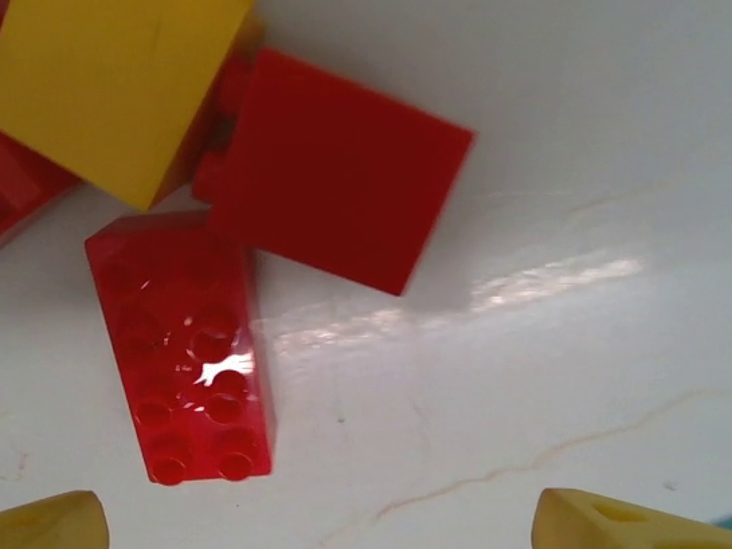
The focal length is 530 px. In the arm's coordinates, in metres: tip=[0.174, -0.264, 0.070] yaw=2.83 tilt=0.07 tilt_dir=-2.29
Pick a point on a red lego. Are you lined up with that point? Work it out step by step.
Red lego: at (195, 355)
Where the gripper would land: (311, 379)
Offset right in the image ≈ -0.025 m
Offset up in the image ≈ 0.018 m
Image right, in the arm's axes = (cos(yaw), sin(yaw)) = (cos(2.83), sin(2.83)) = (-0.952, 0.307)
Image up, in the arm's axes = (-sin(yaw), cos(yaw)) = (-0.307, -0.952)
Move = offset right × image right + offset up × image up = -0.025 × (-0.952, 0.307) + 0.018 × (-0.307, -0.952) = (0.018, -0.025) m
New position = tip + move = (0.174, -0.264) + (0.018, -0.025) = (0.192, -0.289) m
Length of the move = √(0.018² + (-0.025)²) = 0.031 m
Lined up (within 0.02 m)? 0.031 ≥ 0.02, so no
